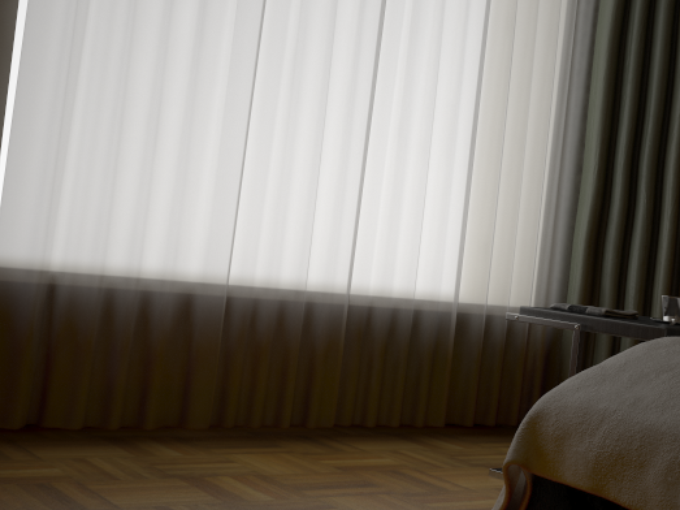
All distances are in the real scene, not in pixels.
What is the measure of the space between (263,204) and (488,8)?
3.73ft

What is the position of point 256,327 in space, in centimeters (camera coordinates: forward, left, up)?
(367, 26, -23)

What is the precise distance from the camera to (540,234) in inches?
170

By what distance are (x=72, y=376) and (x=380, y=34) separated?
58.3 inches

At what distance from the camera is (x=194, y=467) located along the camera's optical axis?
125 inches

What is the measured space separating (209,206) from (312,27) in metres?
0.67

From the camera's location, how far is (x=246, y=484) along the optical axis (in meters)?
3.03

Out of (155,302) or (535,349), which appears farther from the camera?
(535,349)

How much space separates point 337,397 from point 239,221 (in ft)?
2.31

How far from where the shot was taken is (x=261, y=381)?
3.66 metres

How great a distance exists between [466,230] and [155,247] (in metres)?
1.16

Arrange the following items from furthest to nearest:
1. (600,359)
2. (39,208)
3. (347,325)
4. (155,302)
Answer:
(600,359) > (347,325) > (155,302) > (39,208)

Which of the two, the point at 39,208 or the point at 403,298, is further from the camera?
the point at 403,298

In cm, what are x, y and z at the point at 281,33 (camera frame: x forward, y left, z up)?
(362, 18, 70)

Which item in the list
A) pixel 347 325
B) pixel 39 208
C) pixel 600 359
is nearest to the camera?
pixel 39 208

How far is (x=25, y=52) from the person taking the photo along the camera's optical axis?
3206mm

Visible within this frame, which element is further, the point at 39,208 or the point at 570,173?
the point at 570,173

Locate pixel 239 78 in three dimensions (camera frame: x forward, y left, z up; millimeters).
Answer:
(3536, 304, 540)

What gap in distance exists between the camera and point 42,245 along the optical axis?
127 inches

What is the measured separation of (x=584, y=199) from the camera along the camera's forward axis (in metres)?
4.32

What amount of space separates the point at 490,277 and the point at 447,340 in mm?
313

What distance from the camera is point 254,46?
140 inches

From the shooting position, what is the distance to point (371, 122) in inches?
151
